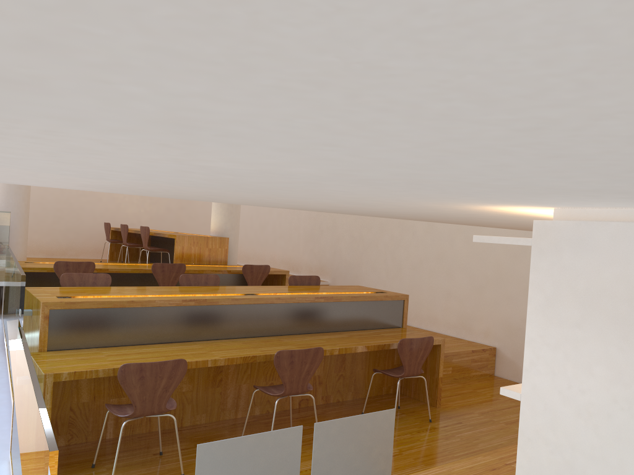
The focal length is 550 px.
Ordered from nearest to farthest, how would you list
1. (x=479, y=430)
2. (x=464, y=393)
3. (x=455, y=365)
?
(x=479, y=430) → (x=464, y=393) → (x=455, y=365)

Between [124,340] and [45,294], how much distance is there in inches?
24.7

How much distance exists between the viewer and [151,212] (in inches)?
420

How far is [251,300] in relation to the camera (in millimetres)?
4262

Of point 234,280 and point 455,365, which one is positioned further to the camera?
point 234,280

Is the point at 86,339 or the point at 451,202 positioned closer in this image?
the point at 451,202

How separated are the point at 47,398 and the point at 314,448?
1.60 m

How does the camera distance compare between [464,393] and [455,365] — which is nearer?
[464,393]

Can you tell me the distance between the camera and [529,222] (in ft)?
6.59

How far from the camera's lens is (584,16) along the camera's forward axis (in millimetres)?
191

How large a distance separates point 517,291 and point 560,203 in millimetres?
5216

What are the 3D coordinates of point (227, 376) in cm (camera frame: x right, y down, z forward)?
(-67, 105, 413)

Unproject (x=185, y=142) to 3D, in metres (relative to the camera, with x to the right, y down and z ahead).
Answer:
(-0.13, -0.10, 0.56)

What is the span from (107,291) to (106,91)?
4.02m

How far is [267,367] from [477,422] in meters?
1.77

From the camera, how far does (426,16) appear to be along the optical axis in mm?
200

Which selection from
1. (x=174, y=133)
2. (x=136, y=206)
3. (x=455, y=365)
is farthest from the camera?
(x=136, y=206)

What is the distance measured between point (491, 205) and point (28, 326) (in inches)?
139

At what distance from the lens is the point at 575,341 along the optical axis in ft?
3.50

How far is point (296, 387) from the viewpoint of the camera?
11.9 ft

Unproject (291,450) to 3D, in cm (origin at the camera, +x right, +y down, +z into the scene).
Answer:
(-10, 86, 222)

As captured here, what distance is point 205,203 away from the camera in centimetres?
1129

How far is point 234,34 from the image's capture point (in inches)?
9.1
